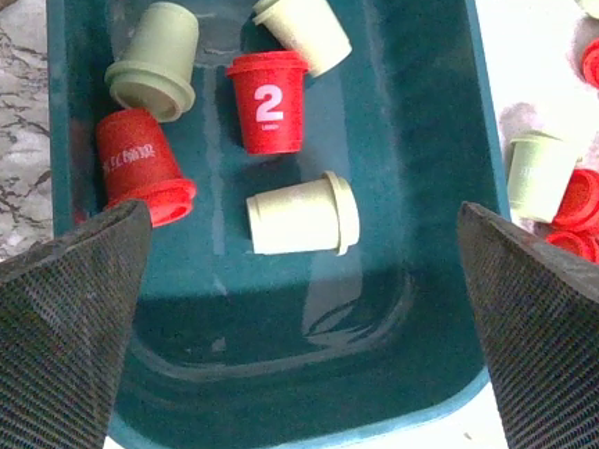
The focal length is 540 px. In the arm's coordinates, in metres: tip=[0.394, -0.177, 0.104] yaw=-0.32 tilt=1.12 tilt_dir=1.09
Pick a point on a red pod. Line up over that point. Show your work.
Red pod: at (139, 165)
Going straight down, the gripper lands at: (226, 232)
Error right in the image: about -0.038 m
Error up in the image: about 0.023 m
Image right, in the arm's axes = (cos(yaw), sin(yaw)) = (cos(-0.32), sin(-0.32)) = (0.949, -0.315)
Image up, in the arm's axes = (-sin(yaw), cos(yaw)) = (0.315, 0.949)
Move = error right * image right + error up * image up = -0.038 * (0.949, -0.315) + 0.023 * (0.315, 0.949) = (-0.029, 0.034) m
Goal = tip + move = (0.394, -0.177) + (-0.029, 0.034) = (0.365, -0.143) m
Length of the move = sqrt((-0.029)^2 + 0.034^2) = 0.045 m
Lined up to begin with (within 0.02 m)? 0.045 >= 0.02, so no
